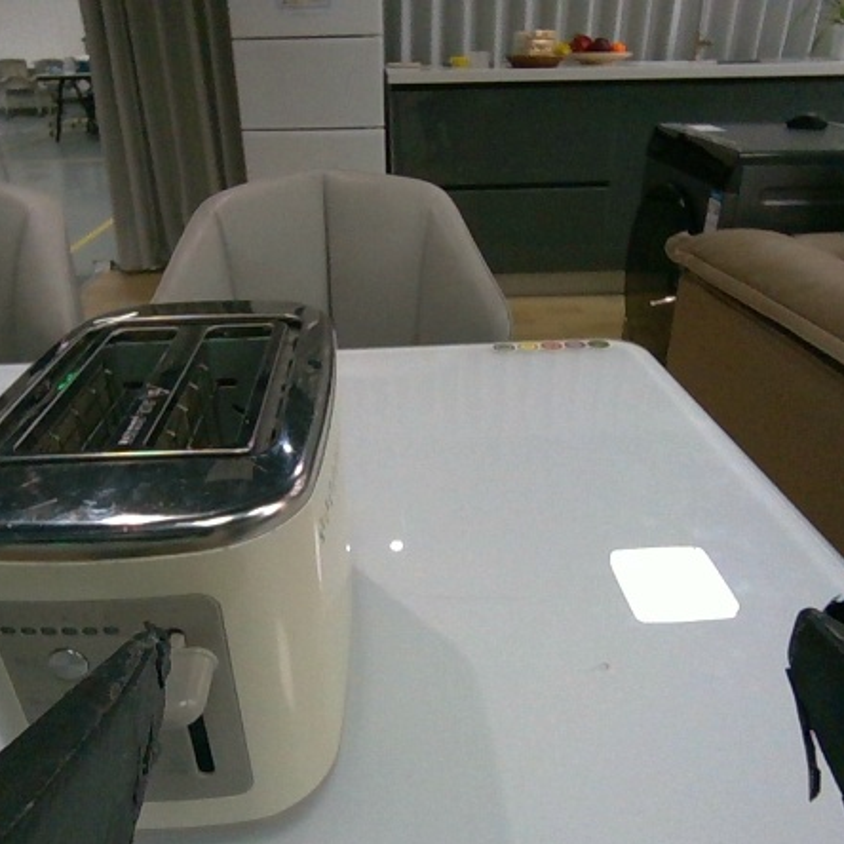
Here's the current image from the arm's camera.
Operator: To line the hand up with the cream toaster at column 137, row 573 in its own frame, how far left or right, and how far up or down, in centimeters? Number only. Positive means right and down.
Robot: [-9.3, 9.1]
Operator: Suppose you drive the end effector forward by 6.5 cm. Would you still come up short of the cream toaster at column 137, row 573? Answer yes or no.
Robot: yes
